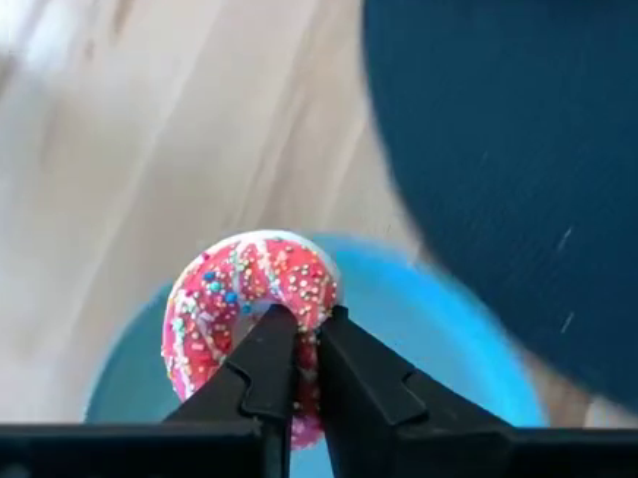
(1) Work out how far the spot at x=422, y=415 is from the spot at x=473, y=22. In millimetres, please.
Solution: The distance is about 235 mm.
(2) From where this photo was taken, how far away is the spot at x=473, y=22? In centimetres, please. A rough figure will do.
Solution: 25 cm.
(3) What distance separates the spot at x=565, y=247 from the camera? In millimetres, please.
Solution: 225 mm from the camera.
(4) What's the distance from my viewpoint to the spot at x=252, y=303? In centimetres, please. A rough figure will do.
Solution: 11 cm.
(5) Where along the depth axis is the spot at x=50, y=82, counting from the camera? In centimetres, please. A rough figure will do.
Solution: I'd say 24 cm.
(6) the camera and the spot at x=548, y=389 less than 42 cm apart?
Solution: Yes.
